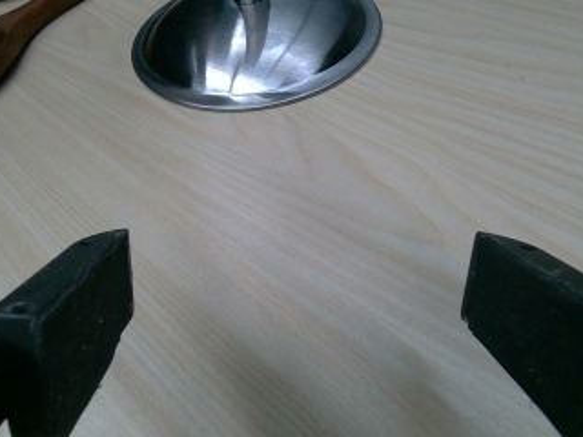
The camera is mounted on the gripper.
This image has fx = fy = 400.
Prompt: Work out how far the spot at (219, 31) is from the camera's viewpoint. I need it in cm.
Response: About 22.5 cm.

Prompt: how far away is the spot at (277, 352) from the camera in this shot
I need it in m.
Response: About 0.127 m.

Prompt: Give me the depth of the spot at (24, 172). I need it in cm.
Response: About 18.1 cm.

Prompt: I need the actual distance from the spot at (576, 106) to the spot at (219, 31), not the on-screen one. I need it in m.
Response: About 0.181 m.

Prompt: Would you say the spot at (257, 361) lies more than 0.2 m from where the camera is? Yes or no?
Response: No.

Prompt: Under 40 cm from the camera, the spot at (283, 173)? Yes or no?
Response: Yes.

